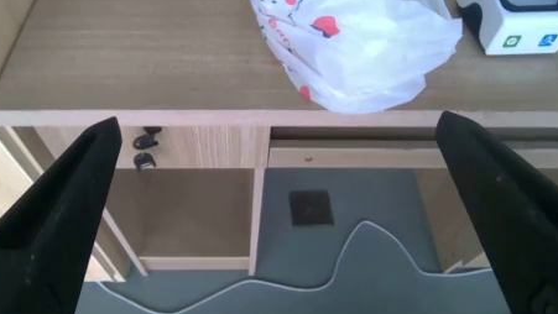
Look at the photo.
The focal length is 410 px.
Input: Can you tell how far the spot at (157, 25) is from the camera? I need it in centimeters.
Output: 50.4 cm
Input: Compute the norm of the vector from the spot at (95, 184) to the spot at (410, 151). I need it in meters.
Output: 0.511 m
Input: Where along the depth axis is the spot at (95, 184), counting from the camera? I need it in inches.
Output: 4.2 in
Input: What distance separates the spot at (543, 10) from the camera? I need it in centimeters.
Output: 49.8 cm
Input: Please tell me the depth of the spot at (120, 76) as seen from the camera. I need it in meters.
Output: 0.454 m
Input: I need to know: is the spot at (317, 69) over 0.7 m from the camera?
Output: no
